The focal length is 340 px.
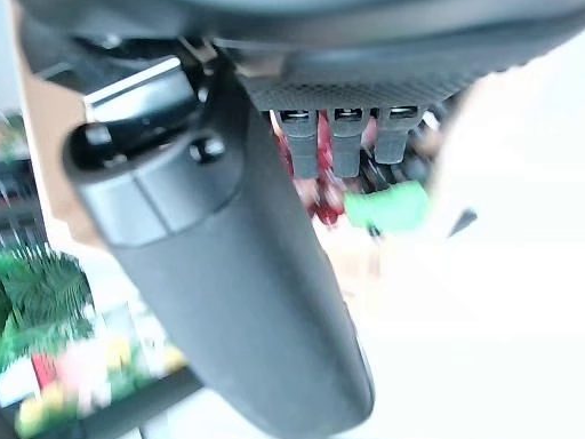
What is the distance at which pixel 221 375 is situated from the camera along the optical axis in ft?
0.222

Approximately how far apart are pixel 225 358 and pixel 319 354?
0.064ft

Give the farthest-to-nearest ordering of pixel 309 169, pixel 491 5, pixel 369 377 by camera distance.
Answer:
pixel 309 169, pixel 369 377, pixel 491 5

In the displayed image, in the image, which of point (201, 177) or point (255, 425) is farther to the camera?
point (255, 425)

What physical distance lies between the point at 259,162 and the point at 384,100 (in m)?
0.042

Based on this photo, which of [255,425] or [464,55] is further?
[255,425]

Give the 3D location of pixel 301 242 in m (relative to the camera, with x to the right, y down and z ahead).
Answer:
(0.002, 0.004, 0.066)

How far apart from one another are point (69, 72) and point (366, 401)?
92 millimetres

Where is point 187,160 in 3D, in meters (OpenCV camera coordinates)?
(-0.014, -0.008, 0.048)

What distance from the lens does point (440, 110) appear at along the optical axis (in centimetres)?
27.7

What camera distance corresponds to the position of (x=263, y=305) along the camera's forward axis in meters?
0.062

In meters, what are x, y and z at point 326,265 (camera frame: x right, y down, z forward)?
(0.007, 0.010, 0.077)

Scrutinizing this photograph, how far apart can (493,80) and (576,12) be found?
0.837 ft

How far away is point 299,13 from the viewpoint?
43 mm

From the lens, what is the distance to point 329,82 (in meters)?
0.061

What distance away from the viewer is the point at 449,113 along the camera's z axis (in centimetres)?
27.6

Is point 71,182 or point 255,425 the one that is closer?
point 71,182

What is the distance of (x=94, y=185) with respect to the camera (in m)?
0.047

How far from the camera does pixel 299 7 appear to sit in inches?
1.67

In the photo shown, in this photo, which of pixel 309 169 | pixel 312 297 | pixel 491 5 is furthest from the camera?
pixel 309 169

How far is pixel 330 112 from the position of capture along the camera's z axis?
0.124m

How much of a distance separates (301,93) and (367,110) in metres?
0.053

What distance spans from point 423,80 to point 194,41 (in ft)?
0.132
